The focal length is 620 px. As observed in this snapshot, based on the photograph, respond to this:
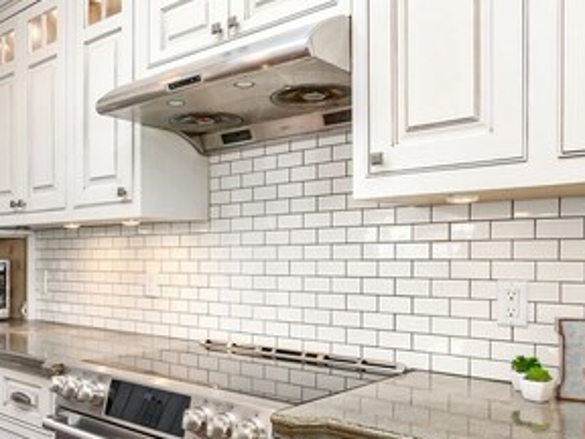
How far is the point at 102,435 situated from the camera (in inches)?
66.0

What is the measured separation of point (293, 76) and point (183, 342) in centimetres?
119

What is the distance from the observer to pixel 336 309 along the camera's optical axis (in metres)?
2.07

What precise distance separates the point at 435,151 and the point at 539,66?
10.3 inches

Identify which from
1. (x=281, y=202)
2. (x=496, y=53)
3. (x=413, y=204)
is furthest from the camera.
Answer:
(x=281, y=202)

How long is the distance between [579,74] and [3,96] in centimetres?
237

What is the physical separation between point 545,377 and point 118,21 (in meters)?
1.78

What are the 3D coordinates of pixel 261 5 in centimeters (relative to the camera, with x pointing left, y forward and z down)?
(10, 186, -62)

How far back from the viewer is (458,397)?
1.58m

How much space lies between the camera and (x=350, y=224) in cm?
206

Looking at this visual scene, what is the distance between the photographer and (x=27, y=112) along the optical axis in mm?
2620

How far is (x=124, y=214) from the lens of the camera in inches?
87.3

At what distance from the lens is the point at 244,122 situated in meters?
2.26

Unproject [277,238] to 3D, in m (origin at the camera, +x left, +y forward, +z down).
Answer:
(0.07, 2.23, 0.07)

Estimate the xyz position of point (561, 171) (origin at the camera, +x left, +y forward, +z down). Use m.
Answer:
(-0.53, 1.42, -0.09)

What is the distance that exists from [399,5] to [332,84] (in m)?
0.31

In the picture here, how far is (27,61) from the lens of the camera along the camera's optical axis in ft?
8.65

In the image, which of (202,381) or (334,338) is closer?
(202,381)

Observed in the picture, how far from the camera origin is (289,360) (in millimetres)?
2094

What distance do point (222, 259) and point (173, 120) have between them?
56cm

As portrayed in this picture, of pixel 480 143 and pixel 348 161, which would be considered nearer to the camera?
pixel 480 143

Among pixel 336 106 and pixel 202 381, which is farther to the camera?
pixel 336 106

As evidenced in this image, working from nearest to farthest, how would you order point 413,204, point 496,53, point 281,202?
1. point 496,53
2. point 413,204
3. point 281,202
